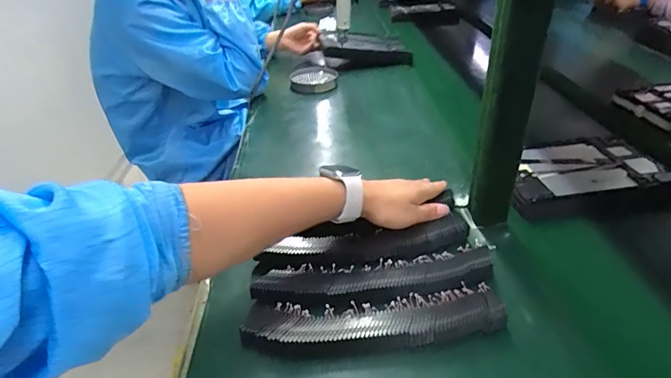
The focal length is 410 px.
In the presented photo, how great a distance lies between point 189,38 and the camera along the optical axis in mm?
852

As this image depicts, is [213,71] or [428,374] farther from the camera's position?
[213,71]

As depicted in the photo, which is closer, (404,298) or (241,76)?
(404,298)

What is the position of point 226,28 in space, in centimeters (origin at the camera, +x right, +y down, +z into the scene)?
(-23.1, -33.9, 87.6)

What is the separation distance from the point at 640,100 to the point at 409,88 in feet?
1.504

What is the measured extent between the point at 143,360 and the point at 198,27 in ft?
3.615

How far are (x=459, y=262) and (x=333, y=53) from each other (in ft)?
2.314

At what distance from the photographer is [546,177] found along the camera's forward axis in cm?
61.0

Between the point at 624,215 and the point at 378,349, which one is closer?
the point at 378,349

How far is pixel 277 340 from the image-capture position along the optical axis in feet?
1.307

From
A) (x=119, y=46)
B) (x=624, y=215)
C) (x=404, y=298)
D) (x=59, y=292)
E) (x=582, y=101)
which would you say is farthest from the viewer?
(x=582, y=101)

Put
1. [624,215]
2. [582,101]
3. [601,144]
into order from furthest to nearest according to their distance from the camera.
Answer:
[582,101], [601,144], [624,215]

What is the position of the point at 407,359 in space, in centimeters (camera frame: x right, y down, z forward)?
(6.9, 16.3, 39.6)

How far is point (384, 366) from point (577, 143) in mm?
518

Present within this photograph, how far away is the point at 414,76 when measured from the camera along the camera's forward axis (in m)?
1.016

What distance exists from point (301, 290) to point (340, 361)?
0.284 ft

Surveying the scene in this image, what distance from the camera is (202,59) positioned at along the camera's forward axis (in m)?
0.834

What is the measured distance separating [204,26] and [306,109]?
0.271m

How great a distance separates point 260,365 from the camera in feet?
1.316

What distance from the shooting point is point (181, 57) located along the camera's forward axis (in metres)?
0.827

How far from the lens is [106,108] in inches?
38.53

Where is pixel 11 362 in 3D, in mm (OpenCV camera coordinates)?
(-189, 102, 242)

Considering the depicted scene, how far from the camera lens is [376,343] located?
400mm
